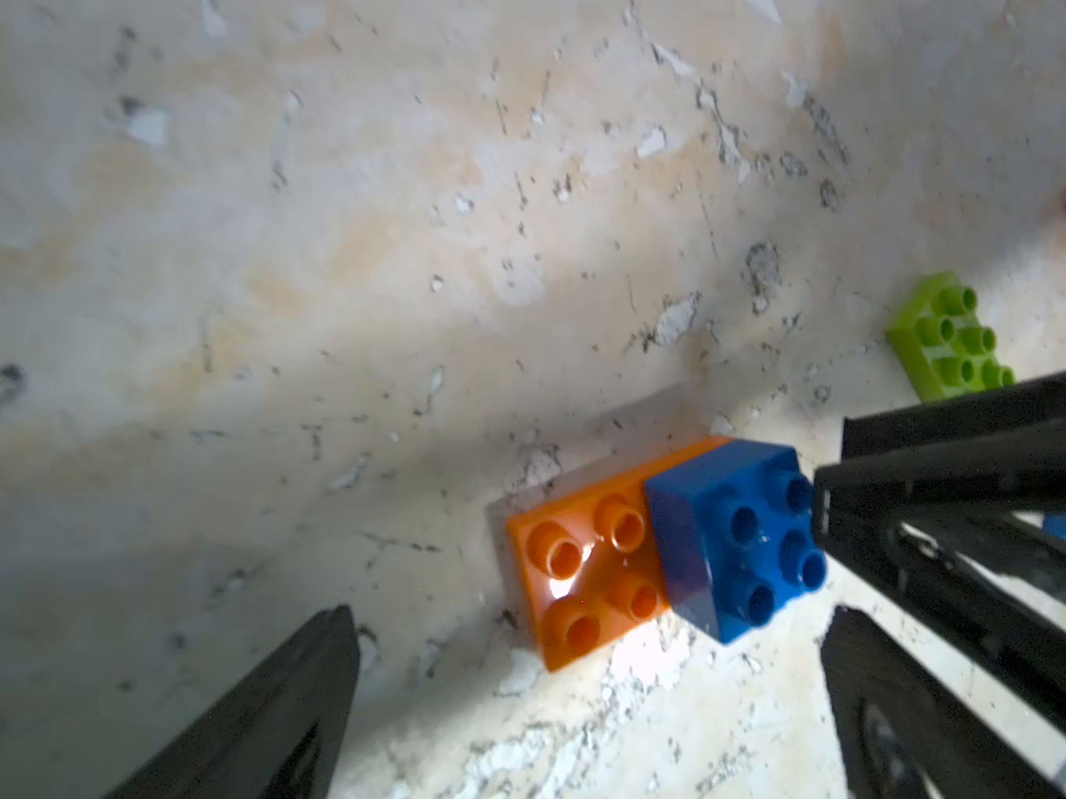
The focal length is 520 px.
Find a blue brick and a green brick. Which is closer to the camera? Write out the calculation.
Blue brick: at (730, 506), depth ≈ 10.7 cm
Green brick: at (938, 334), depth ≈ 17.0 cm
Compare the depths: 10.7 < 17.0
Closer to the camera: blue brick
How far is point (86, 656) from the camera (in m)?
0.09
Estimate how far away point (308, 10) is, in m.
0.11
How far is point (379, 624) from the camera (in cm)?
11.1
